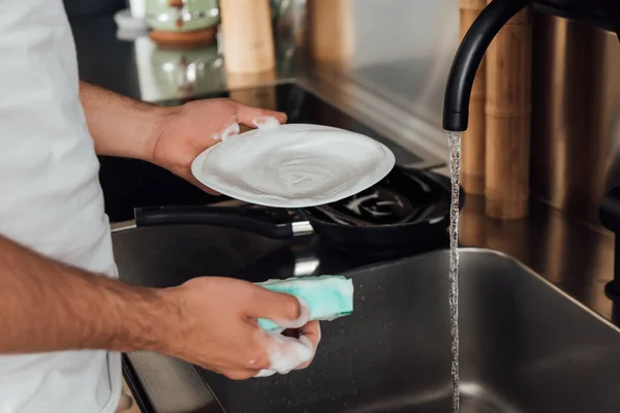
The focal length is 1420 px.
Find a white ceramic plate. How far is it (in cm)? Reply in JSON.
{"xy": [292, 165], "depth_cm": 141.9}
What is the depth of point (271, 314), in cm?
118.3
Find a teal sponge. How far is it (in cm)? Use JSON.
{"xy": [315, 296], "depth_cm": 122.8}
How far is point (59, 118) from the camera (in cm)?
122.7
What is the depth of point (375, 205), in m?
1.60
